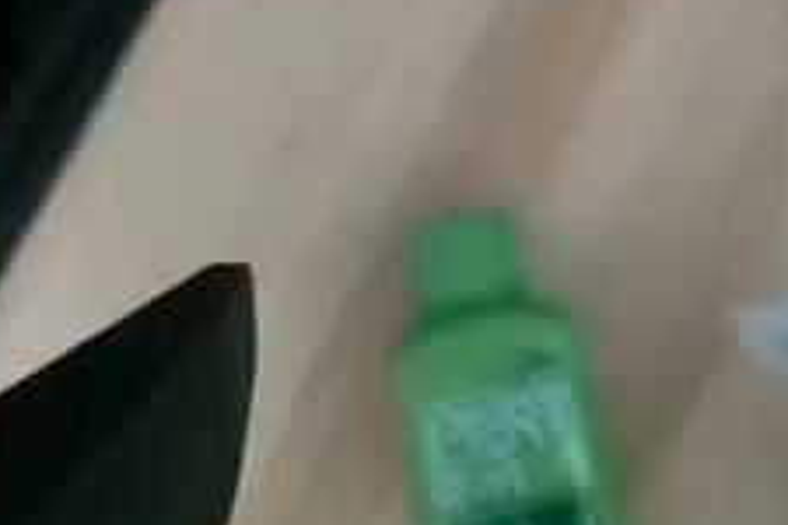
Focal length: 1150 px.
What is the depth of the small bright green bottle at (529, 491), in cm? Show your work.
True size ~ 3.5 cm
Endpoints: (414, 511), (611, 478)
Apparent size = sqrt((611 - 414)**2 + (511 - 478)**2) = 200 px
Distance = focal length * true size / apparent size = 1150 * 3.5 / 200 = 20.1 cm
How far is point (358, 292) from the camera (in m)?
0.230
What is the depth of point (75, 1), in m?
0.252
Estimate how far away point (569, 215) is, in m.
0.227
